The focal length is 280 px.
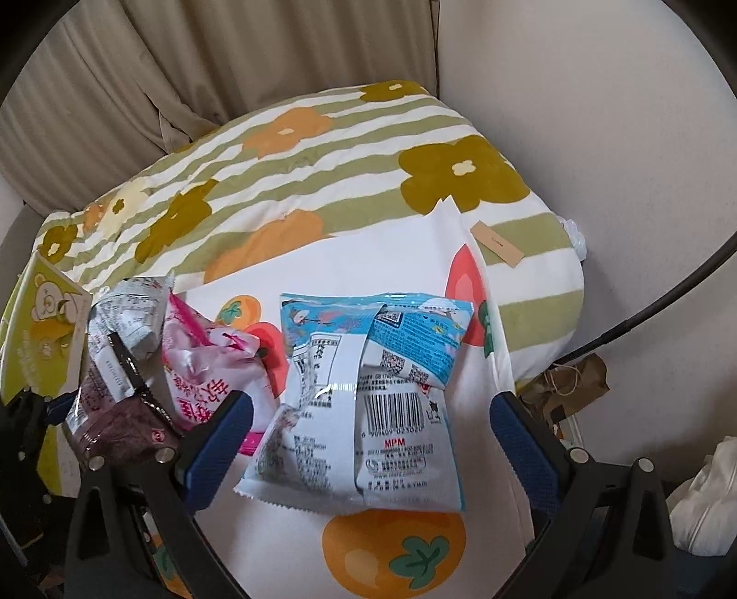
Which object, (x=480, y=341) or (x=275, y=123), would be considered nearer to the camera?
(x=480, y=341)

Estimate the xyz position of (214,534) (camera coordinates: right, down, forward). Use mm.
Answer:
(-108, 153, 130)

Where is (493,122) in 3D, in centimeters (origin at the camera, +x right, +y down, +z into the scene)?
(37.9, -58.8, 65.9)

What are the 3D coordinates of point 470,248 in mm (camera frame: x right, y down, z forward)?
(70, -46, 183)

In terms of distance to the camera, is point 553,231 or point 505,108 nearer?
point 553,231

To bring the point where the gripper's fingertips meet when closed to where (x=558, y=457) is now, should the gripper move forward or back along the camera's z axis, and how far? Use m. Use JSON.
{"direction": "back", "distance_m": 0.068}

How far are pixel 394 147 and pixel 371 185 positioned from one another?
14.5 cm

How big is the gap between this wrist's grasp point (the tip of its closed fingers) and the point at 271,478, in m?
0.06

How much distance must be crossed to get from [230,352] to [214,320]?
70 mm

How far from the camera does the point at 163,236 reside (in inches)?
21.06

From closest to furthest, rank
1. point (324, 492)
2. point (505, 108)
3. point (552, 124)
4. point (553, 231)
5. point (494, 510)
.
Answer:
point (324, 492), point (494, 510), point (553, 231), point (552, 124), point (505, 108)

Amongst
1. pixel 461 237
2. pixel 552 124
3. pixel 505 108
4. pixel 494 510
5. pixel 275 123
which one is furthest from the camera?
pixel 275 123

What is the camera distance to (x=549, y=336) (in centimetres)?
36.7

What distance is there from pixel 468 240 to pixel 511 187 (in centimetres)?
35.8

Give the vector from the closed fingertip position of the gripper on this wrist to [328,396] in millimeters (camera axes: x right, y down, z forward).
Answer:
(-18, -4, -19)

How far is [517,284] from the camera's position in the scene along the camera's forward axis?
37.3cm

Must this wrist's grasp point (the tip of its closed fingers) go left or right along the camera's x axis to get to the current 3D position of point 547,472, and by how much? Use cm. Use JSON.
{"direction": "right", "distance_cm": 5.1}

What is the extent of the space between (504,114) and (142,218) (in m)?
1.12

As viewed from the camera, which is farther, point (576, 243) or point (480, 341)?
point (576, 243)

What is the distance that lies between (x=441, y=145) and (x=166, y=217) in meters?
0.69

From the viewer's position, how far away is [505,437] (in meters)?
0.09

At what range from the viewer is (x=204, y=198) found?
0.57 meters

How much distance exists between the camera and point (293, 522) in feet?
0.45

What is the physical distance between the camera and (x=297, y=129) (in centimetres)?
65.3

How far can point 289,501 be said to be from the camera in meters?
0.10

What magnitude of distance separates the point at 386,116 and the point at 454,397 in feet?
2.45

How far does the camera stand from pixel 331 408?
10.8cm
